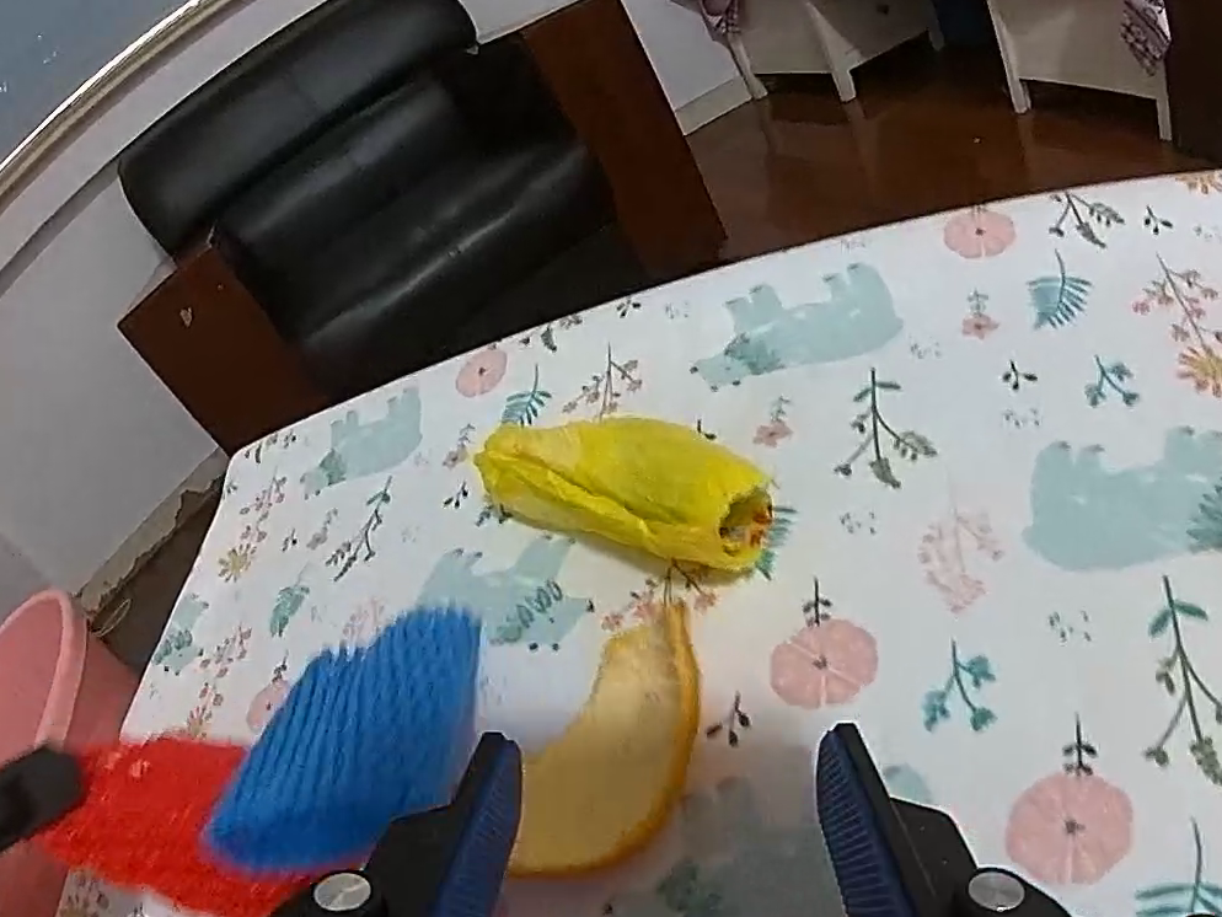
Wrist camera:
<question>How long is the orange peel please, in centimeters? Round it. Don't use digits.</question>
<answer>Six centimetres</answer>
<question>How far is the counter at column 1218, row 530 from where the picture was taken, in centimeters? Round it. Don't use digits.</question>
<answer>Thirteen centimetres</answer>
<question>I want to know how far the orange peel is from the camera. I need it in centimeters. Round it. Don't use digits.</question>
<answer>Fifteen centimetres</answer>
